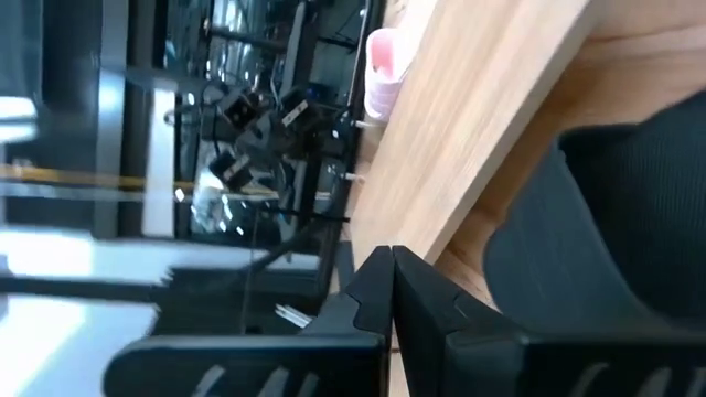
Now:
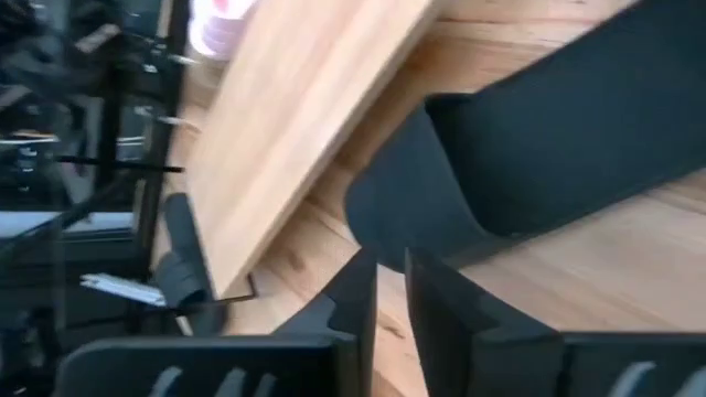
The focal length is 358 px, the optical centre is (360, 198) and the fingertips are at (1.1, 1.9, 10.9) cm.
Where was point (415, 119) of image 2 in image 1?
[550, 158]
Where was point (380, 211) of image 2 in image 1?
[519, 263]
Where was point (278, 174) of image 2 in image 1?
[423, 220]
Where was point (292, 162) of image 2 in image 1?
[435, 209]
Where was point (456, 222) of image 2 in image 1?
[596, 276]
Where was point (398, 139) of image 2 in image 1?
[534, 182]
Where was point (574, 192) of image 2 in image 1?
out of view
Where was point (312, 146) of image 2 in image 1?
[454, 191]
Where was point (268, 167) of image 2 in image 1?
[415, 213]
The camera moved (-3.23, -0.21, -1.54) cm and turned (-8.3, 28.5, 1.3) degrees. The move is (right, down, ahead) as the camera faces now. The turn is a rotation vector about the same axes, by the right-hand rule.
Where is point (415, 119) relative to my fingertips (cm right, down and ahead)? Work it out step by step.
In image 1: (550, 158)
Lens distortion: small
Without the rotation = (550, 158) rotated by (8.3, -28.5, -1.3) degrees = (357, 109)
Disparity in x = 357 − 415 = -58 px
Pixels from centre = 357 − 360 = -3 px
Depth = (focal length × move right − pixels from centre × move ahead) ÷ disparity = (358 × (-3.23) − (-3) × (-1.54)) ÷ (-58) = (-1156.34 − 4.62) ÷ (-58) = -1160.96 ÷ (-58) = 20.0 cm
Right of the camera = (x − centre x) × depth ÷ focal length = (415 − 360) × 20.0 ÷ 358 = 3.1 cm
Down from the camera = (y − centre y) × depth ÷ focal length = (119 − 198) × 20.0 ÷ 358 = -4.4 cm
Offset = (right, down, depth) − fingertips = (3.1, -4.4, 20.0) − (1.1, 1.9, 10.9) = (2.0, -6.3, 9.1) cm
Between the fingers? no
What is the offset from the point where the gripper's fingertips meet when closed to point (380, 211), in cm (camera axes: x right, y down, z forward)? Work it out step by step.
In image 1: (519, 263)
Lens distortion: small
Without the rotation = (519, 263) rotated by (8.3, -28.5, -1.3) degrees = (331, 205)
Disparity in x = 331 − 380 = -49 px
Pixels from centre = 331 − 360 = -29 px
Depth = (focal length × move right − pixels from centre × move ahead) ÷ disparity = (358 × (-3.23) − (-29) × (-1.54)) ÷ (-49) = (-1156.34 − 44.66) ÷ (-49) = -1201 ÷ (-49) = 24.5 cm
Right of the camera = (x − centre x) × depth ÷ focal length = (380 − 360) × 24.5 ÷ 358 = 1.4 cm
Down from the camera = (y − centre y) × depth ÷ focal length = (211 − 198) × 24.5 ÷ 358 = 0.9 cm
Offset = (right, down, depth) − fingertips = (1.4, 0.9, 24.5) − (1.1, 1.9, 10.9) = (0.3, -1.0, 13.6) cm
Between the fingers? no
